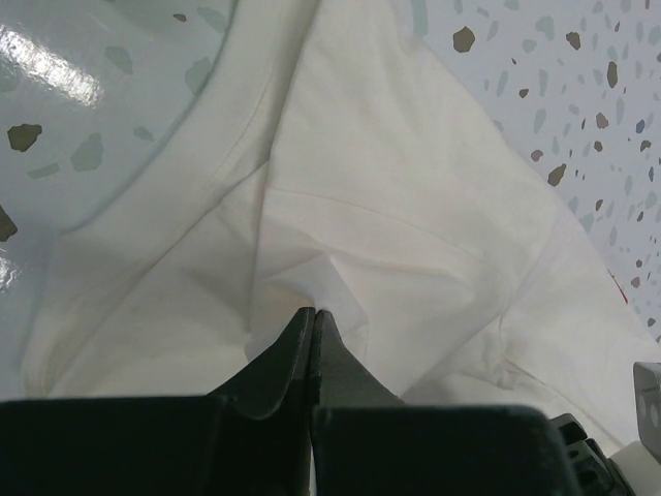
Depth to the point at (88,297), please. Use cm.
Approx. 17.2 centimeters.
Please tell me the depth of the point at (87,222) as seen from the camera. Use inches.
Approx. 6.6 inches.
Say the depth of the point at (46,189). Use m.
Approx. 0.159 meters.
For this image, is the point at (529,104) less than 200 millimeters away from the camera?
Nope.
